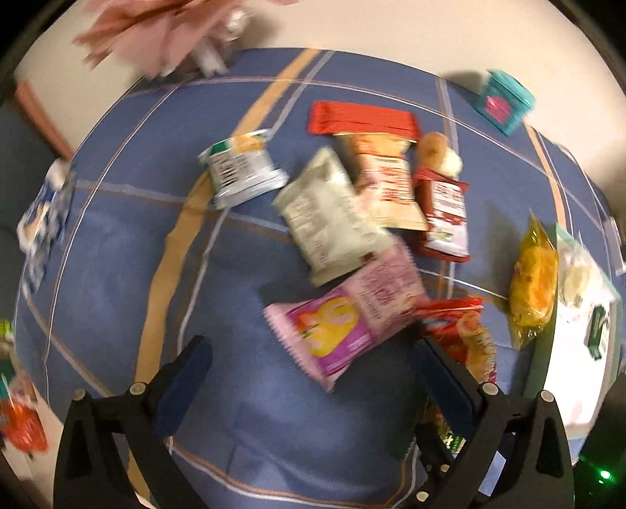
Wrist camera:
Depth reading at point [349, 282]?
Roughly 14.4 centimeters.
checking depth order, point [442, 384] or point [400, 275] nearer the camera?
Point [442, 384].
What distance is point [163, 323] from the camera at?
Roughly 16.5 centimeters.
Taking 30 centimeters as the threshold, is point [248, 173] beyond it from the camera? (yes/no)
No.
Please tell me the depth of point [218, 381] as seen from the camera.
Roughly 15.3 centimeters.
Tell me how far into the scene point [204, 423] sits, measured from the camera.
Roughly 14.3 centimeters.
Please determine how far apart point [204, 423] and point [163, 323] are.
Roughly 8.6 centimeters.
